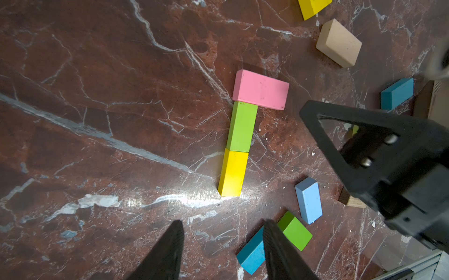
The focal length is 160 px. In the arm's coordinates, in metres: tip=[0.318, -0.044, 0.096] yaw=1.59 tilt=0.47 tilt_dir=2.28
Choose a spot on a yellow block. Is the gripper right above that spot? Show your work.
Yellow block: pixel (233, 169)
Spot straight below the gripper: (195, 174)
Offset right in the picture ≈ 0.039 m
Offset up in the picture ≈ 0.005 m
Picture right, in the arm's axes = (cos(yaw), sin(yaw)) = (cos(1.59), sin(1.59)) = (-0.019, 1.000)
Picture up, in the arm's axes = (-sin(yaw), cos(yaw)) = (-1.000, -0.019)
Move = offset right * picture right + offset up * picture up = 0.039 * (-0.019, 1.000) + 0.005 * (-1.000, -0.019) = (-0.006, 0.039) m
Goal = tip + move = (0.318, -0.044) + (-0.006, 0.039) = (0.312, -0.005) m
Length of the move = sqrt((-0.006)^2 + 0.039^2) = 0.039 m
Lined up (within 0.02 m)? 0.039 >= 0.02, so no
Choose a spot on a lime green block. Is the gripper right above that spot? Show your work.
Lime green block: pixel (239, 138)
Spot straight below the gripper: (195, 174)
Offset right in the picture ≈ 0.046 m
Offset up in the picture ≈ 0.038 m
Picture right, in the arm's axes = (cos(yaw), sin(yaw)) = (cos(1.59), sin(1.59)) = (-0.019, 1.000)
Picture up, in the arm's axes = (-sin(yaw), cos(yaw)) = (-1.000, -0.019)
Move = offset right * picture right + offset up * picture up = 0.046 * (-0.019, 1.000) + 0.038 * (-1.000, -0.019) = (-0.039, 0.045) m
Goal = tip + move = (0.318, -0.044) + (-0.039, 0.045) = (0.279, 0.001) m
Length of the move = sqrt((-0.039)^2 + 0.045^2) = 0.060 m
Lined up (within 0.02 m)? 0.060 >= 0.02, so no
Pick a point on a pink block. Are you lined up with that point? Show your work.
Pink block: pixel (258, 89)
Spot straight below the gripper: (195, 174)
Offset right in the picture ≈ 0.065 m
Offset up in the picture ≈ 0.086 m
Picture right, in the arm's axes = (cos(yaw), sin(yaw)) = (cos(1.59), sin(1.59)) = (-0.019, 1.000)
Picture up, in the arm's axes = (-sin(yaw), cos(yaw)) = (-1.000, -0.019)
Move = offset right * picture right + offset up * picture up = 0.065 * (-0.019, 1.000) + 0.086 * (-1.000, -0.019) = (-0.087, 0.063) m
Goal = tip + move = (0.318, -0.044) + (-0.087, 0.063) = (0.231, 0.019) m
Length of the move = sqrt((-0.087)^2 + 0.063^2) = 0.107 m
Lined up (within 0.02 m)? 0.107 >= 0.02, so no
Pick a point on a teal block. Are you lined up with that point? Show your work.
Teal block: pixel (398, 92)
Spot straight below the gripper: (195, 174)
Offset right in the picture ≈ 0.330 m
Offset up in the picture ≈ 0.092 m
Picture right, in the arm's axes = (cos(yaw), sin(yaw)) = (cos(1.59), sin(1.59)) = (-0.019, 1.000)
Picture up, in the arm's axes = (-sin(yaw), cos(yaw)) = (-1.000, -0.019)
Move = offset right * picture right + offset up * picture up = 0.330 * (-0.019, 1.000) + 0.092 * (-1.000, -0.019) = (-0.098, 0.328) m
Goal = tip + move = (0.318, -0.044) + (-0.098, 0.328) = (0.220, 0.284) m
Length of the move = sqrt((-0.098)^2 + 0.328^2) = 0.342 m
Lined up (within 0.02 m)? 0.342 >= 0.02, so no
